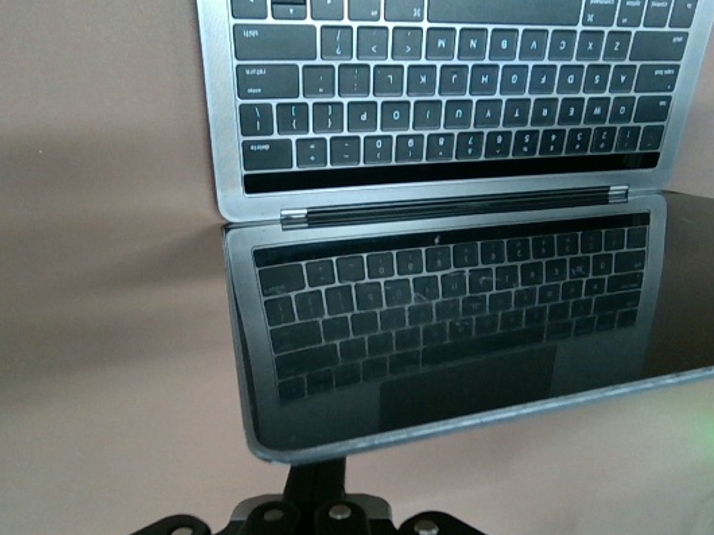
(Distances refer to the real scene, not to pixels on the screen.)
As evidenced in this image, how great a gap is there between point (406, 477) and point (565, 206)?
0.809ft

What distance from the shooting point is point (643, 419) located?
0.476 metres

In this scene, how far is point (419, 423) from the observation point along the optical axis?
123 millimetres

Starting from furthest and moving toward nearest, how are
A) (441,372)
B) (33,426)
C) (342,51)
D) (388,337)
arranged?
(33,426), (342,51), (388,337), (441,372)

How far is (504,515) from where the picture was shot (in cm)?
48.0

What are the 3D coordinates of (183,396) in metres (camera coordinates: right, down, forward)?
(-0.111, 0.083, 0.332)

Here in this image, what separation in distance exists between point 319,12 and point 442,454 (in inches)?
13.13

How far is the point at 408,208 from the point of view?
0.317m

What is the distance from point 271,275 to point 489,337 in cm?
9.8

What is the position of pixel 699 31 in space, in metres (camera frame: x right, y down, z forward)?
(0.210, -0.144, 0.320)

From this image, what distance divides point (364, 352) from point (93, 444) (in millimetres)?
257

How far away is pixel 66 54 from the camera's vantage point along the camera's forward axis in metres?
0.240

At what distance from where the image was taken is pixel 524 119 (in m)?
0.313

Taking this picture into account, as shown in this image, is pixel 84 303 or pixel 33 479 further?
pixel 33 479

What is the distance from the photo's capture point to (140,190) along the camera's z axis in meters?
0.273

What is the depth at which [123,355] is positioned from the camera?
30.9 cm

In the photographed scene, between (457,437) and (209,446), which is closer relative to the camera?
(209,446)

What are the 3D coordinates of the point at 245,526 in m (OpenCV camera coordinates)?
(-0.024, 0.056, 0.112)

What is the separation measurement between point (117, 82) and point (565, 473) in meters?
0.474

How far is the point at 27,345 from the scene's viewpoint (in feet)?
0.953

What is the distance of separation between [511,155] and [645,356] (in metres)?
0.198

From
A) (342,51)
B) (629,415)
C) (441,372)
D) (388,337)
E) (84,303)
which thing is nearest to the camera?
(441,372)

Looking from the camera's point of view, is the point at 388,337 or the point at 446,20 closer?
the point at 388,337
